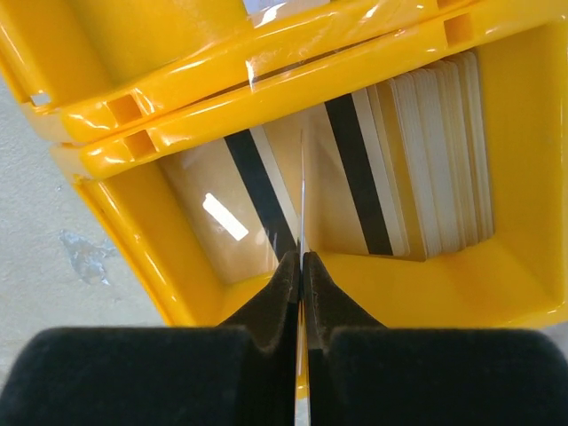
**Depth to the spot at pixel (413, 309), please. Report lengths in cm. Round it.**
about 16 centimeters

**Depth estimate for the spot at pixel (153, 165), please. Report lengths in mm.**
about 187 millimeters

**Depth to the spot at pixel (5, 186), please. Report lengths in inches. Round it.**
about 8 inches

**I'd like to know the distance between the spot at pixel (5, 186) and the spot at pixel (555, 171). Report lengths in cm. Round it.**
about 24 centimeters

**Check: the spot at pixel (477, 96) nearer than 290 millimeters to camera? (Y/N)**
Y

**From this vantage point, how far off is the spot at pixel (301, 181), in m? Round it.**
about 0.19 meters

